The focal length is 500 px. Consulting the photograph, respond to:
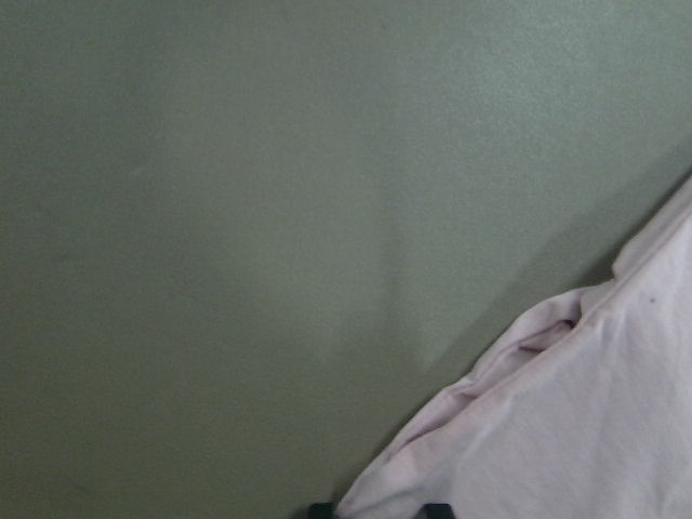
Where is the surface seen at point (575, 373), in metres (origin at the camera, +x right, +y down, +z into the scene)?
(0.069, 0.034, 0.152)

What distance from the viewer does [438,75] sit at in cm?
16.8

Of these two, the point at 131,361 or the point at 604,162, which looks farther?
the point at 604,162

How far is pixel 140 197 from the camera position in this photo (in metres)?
0.15

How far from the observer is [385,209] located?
0.533 feet

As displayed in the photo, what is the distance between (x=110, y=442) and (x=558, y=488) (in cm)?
13.5

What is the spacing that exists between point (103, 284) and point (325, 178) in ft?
0.24

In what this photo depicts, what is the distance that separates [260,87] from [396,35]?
1.92 inches

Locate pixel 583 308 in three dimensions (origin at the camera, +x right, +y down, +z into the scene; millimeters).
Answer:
(75, 15, 160)

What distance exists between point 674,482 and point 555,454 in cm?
4.3

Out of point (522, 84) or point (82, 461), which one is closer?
point (82, 461)

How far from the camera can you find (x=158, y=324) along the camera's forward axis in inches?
5.93

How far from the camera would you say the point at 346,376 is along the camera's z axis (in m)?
0.16

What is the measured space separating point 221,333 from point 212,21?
0.10m

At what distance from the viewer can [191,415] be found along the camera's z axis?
0.493ft

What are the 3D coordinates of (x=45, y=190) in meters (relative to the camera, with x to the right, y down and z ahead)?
(-0.089, -0.021, 0.148)

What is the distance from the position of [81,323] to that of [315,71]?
0.345ft

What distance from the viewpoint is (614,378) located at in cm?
15.3

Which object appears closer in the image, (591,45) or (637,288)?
(637,288)

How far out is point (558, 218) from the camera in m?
0.17

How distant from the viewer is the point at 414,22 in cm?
16.8
